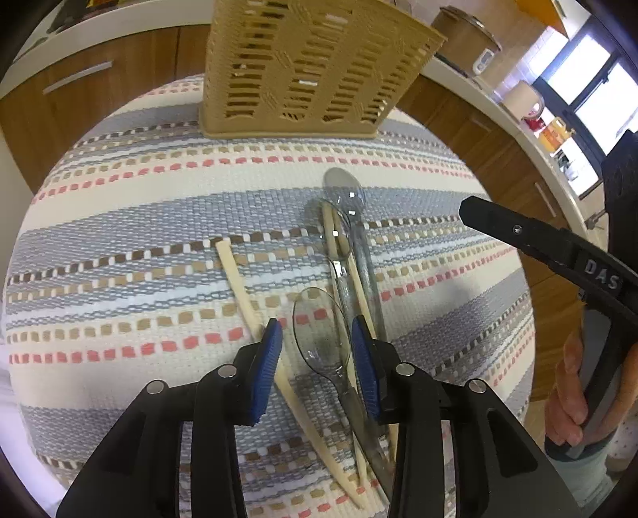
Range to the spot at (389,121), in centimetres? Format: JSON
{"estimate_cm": 28.0}
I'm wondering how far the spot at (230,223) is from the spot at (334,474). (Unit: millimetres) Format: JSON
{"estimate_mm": 170}
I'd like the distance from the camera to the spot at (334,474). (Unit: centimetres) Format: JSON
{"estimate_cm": 10.5}
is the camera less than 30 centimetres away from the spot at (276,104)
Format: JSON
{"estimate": true}
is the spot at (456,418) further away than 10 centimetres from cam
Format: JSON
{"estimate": false}
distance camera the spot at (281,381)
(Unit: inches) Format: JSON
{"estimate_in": 4.8}
